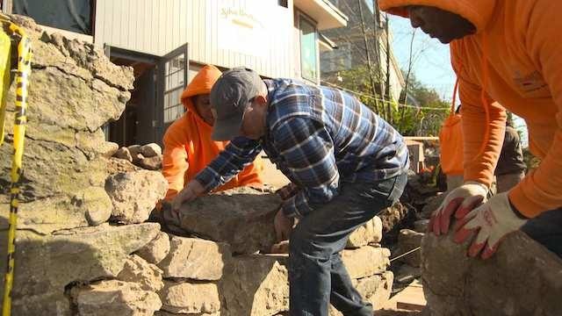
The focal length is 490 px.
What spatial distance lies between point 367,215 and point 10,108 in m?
1.79

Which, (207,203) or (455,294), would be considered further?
(207,203)

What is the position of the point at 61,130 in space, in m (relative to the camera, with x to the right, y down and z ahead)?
(-0.90, -0.11, 2.01)

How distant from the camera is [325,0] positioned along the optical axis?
49.4 feet

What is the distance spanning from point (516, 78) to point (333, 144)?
960 mm

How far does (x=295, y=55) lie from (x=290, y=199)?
11384 mm

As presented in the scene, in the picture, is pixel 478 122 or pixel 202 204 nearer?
pixel 478 122

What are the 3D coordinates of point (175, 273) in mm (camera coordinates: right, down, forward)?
(-504, 550, 2338)

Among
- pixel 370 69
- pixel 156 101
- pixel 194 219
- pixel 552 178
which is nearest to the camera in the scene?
pixel 552 178

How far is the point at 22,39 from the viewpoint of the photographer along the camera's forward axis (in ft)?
6.07

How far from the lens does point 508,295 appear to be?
1.94 meters

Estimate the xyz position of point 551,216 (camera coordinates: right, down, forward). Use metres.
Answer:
(1.12, 0.24, 2.04)

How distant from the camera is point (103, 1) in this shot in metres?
8.88

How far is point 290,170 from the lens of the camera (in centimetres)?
248

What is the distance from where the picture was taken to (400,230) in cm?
660

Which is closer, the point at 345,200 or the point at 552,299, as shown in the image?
the point at 552,299

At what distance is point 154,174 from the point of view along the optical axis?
7.90 ft

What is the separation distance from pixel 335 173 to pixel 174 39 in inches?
338

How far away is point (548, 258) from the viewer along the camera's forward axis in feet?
6.20

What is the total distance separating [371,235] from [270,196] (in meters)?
1.12

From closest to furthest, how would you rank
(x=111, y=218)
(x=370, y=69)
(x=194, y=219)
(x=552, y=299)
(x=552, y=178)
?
(x=552, y=178) < (x=552, y=299) < (x=111, y=218) < (x=194, y=219) < (x=370, y=69)

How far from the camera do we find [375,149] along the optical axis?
2.69 m

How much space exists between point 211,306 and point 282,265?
598 mm
